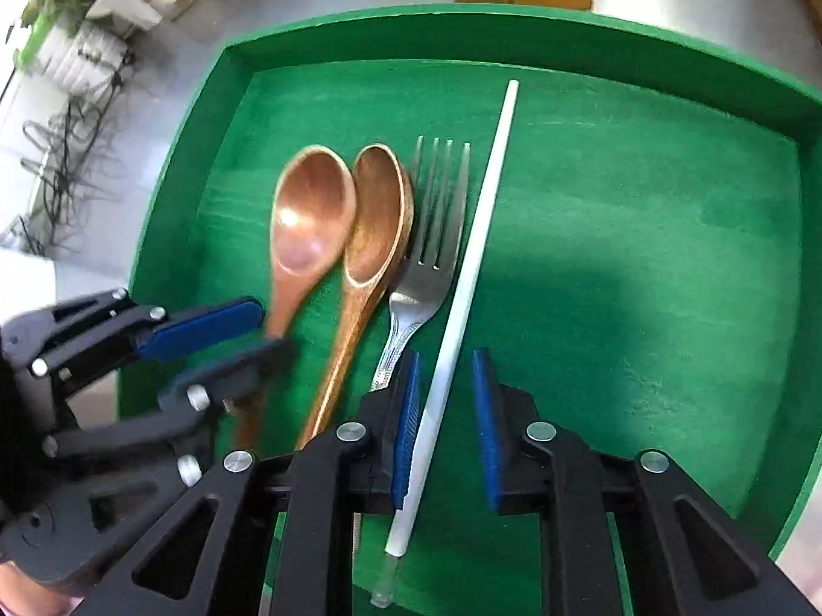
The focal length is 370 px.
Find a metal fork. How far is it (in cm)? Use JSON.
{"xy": [421, 287], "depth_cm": 13.6}
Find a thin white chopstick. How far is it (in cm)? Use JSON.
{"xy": [431, 421], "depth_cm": 12.7}
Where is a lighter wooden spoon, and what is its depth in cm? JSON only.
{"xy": [384, 220], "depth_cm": 13.5}
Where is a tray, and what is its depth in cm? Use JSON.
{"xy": [669, 287], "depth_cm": 11.6}
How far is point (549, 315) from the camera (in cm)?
12.6
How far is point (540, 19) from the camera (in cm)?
11.3
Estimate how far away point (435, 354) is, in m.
0.134
